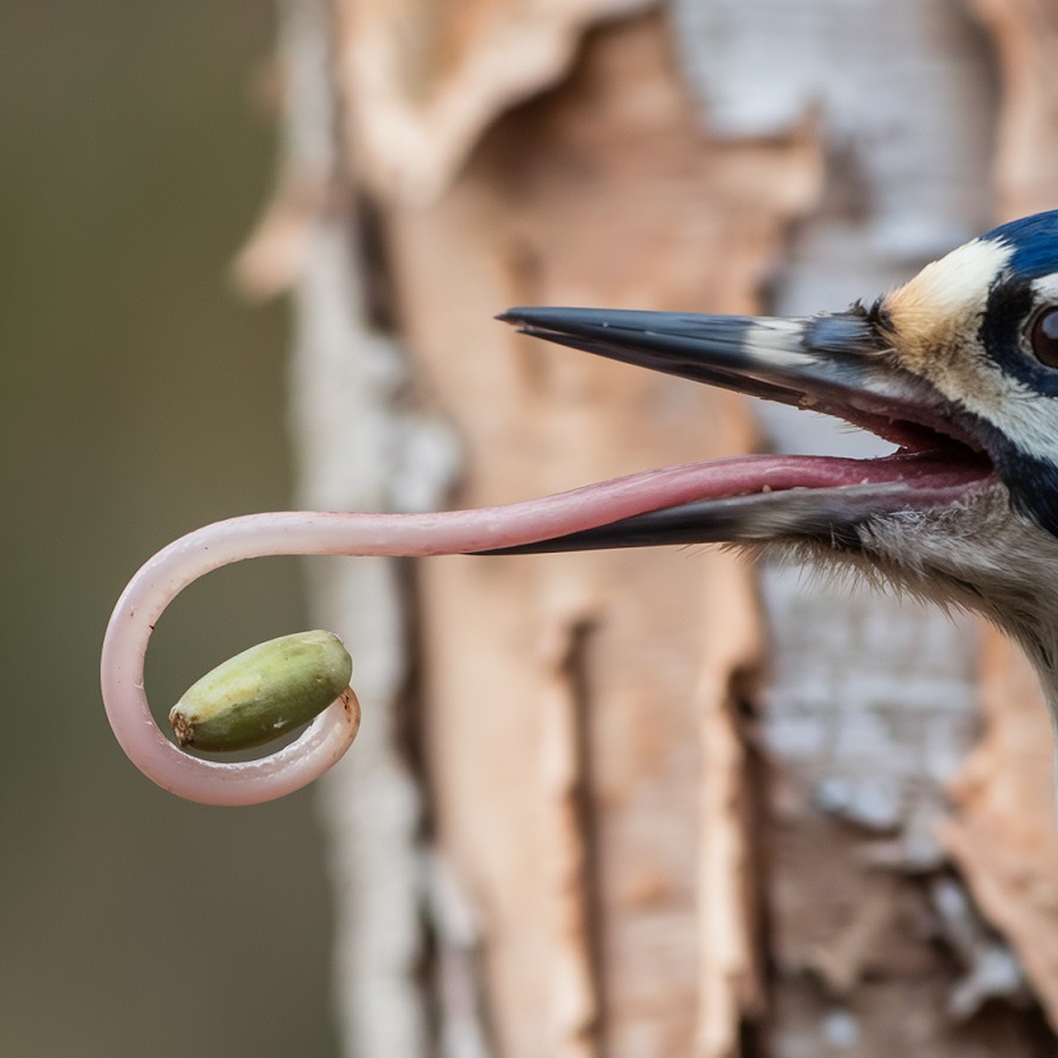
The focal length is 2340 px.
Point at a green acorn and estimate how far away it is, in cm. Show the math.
Pixel: (262, 692)
Edges: (176, 733), (348, 652)
Apparent span = √((348 − 176)² + (733 − 652)²) = 190 px
True span ≈ 1.4 cm
Distance = focal length × true span ÷ apparent span = 2340 × 1.4 ÷ 190 = 17.2 cm
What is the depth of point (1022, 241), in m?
0.18
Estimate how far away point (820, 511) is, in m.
0.18
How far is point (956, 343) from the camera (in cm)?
18.3
